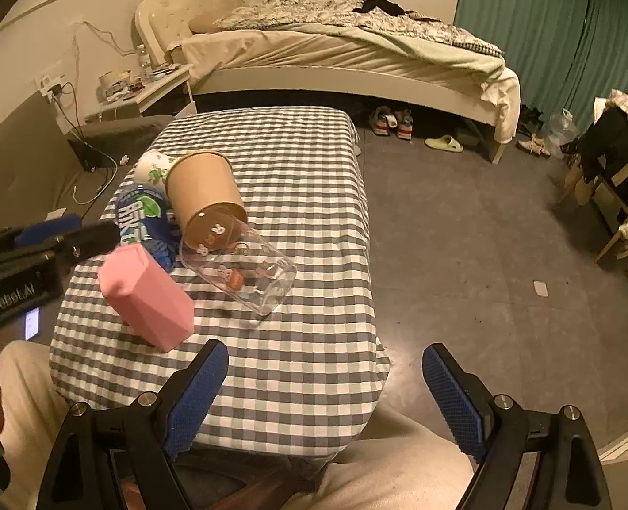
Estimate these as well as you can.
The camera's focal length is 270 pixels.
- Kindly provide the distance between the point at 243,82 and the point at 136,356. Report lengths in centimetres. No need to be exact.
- The distance is about 144 centimetres.
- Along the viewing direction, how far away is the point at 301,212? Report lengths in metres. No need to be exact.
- Somewhere near 0.33 metres.
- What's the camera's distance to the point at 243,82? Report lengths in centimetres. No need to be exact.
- Maybe 122 centimetres.
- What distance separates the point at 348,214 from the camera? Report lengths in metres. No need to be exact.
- I'd estimate 0.32 metres.
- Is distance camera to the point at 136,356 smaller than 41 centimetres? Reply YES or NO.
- YES
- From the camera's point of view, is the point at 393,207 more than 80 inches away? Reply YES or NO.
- NO
